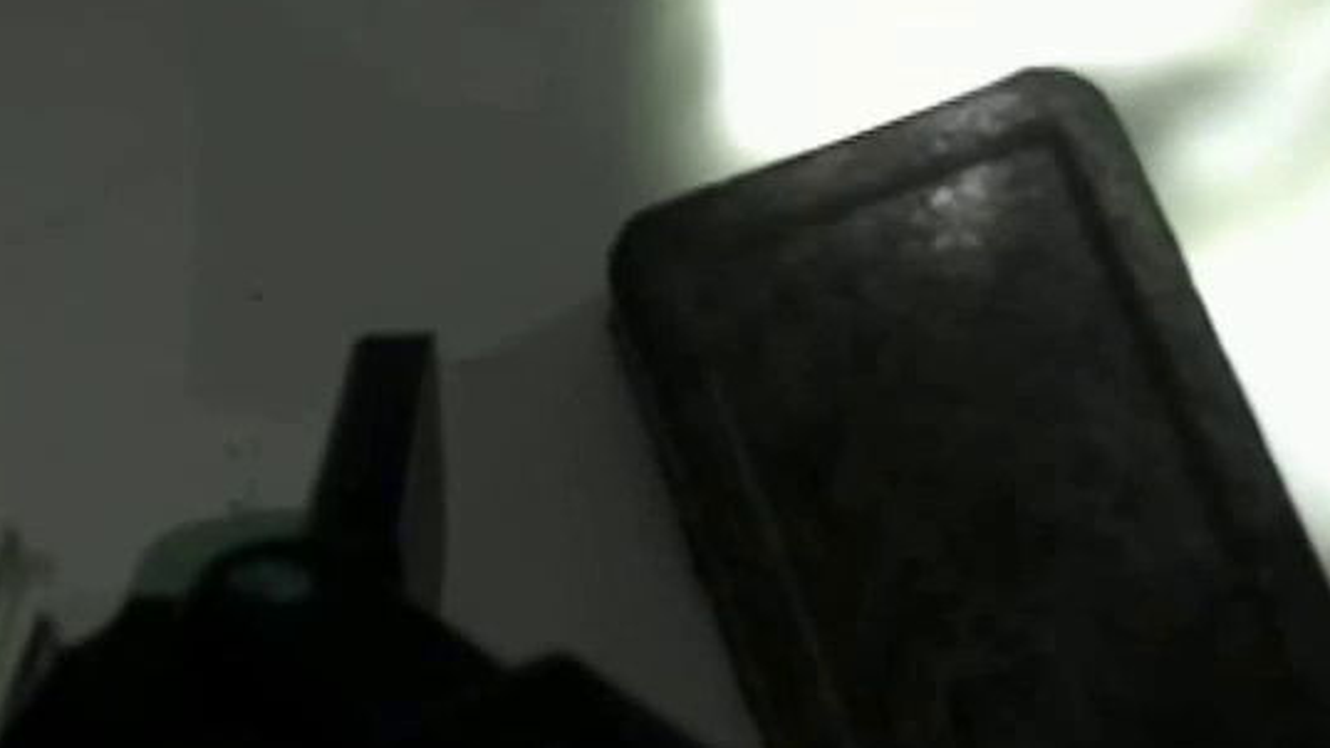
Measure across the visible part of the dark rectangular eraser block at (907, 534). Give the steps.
Real size ≈ 5.5 cm
Edges: (713, 610), (1244, 405)
Size in the image = √((1244 − 713)² + (610 − 405)²) = 569 px
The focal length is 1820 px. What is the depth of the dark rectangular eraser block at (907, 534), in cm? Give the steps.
Depth = focal length × real size ÷ size in the image = 1820 × 5.5 ÷ 569 = 17.6 cm
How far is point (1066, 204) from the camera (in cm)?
18.8
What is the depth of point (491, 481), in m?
0.193
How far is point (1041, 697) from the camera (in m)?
0.170
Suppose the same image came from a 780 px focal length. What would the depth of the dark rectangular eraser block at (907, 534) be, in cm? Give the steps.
Depth = focal length × real size ÷ size in the image = 780 × 5.5 ÷ 569 = 7.5 cm
